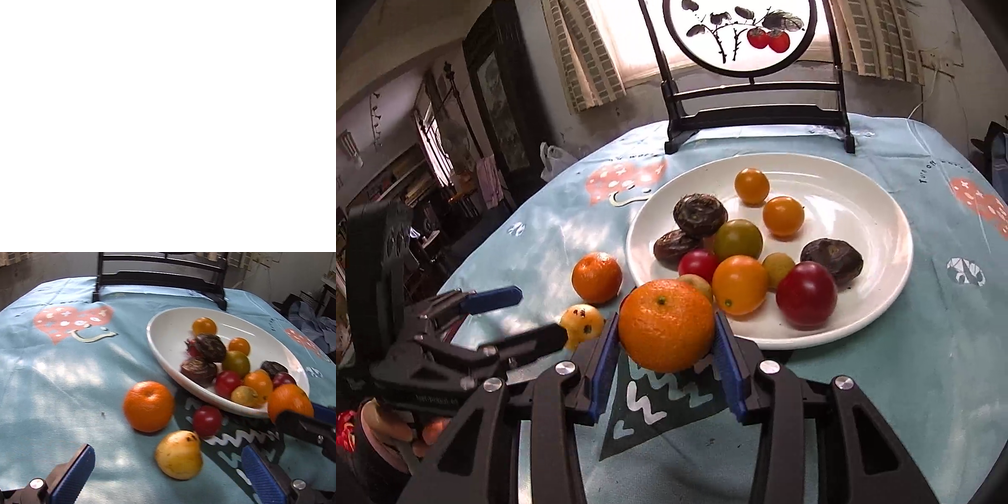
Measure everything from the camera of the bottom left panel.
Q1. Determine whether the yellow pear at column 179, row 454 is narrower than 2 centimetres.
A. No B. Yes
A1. A. No

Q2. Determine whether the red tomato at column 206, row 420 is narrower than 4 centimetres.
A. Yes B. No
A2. A. Yes

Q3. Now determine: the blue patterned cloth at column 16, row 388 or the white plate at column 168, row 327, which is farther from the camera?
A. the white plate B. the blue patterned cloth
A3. A. the white plate

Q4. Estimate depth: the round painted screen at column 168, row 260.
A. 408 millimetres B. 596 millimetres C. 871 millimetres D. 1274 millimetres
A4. A. 408 millimetres

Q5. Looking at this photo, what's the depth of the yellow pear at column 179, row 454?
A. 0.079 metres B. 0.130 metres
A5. B. 0.130 metres

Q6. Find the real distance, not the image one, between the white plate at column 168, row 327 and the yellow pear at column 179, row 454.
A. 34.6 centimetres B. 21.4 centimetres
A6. B. 21.4 centimetres

